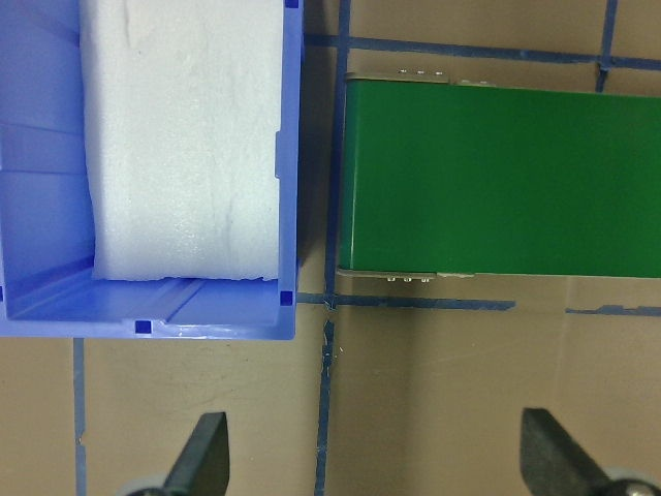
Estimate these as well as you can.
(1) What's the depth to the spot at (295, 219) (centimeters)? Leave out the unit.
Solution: 31.5
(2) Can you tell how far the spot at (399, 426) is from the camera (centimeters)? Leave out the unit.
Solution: 48.8
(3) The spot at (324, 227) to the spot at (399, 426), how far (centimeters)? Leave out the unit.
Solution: 21.7
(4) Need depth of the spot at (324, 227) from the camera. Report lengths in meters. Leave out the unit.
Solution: 0.456
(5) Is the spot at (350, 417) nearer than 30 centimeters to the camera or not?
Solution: no
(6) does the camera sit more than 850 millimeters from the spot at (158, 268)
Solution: no
